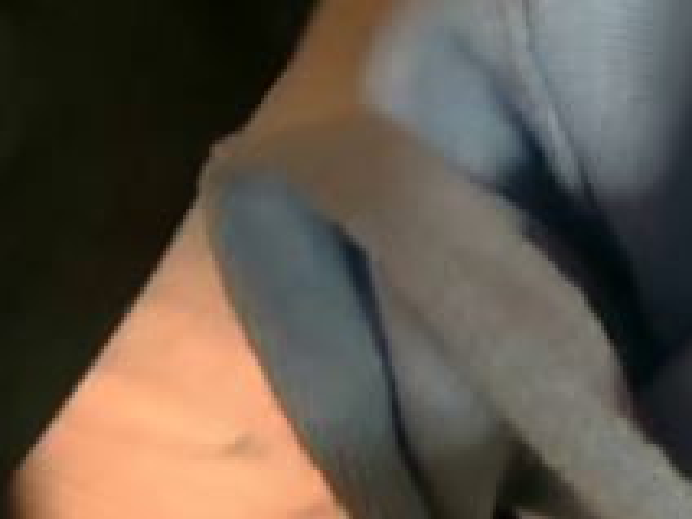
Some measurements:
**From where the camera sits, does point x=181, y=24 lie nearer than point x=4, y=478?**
Yes

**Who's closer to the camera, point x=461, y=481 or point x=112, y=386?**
Point x=461, y=481

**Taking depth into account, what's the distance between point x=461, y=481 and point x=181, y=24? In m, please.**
0.176 meters

